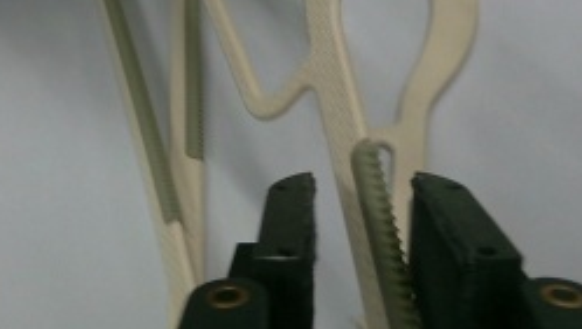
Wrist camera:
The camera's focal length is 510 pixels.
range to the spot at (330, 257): 16.4cm.
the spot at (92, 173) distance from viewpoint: 18.8cm.
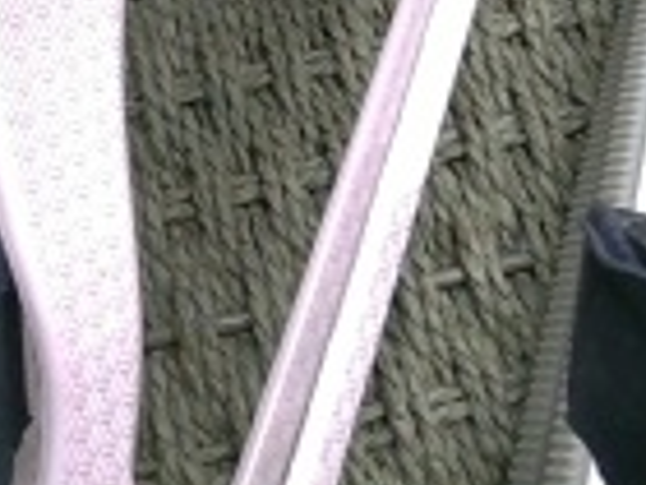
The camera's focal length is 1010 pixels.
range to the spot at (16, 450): 8.5cm.
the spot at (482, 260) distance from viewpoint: 19.1cm.
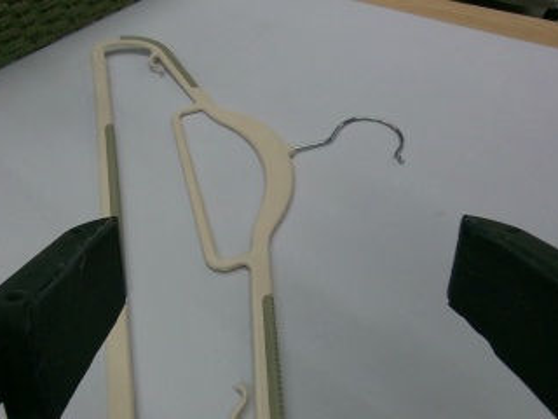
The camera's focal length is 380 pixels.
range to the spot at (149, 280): 20.5cm.
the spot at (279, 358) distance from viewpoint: 17.7cm.
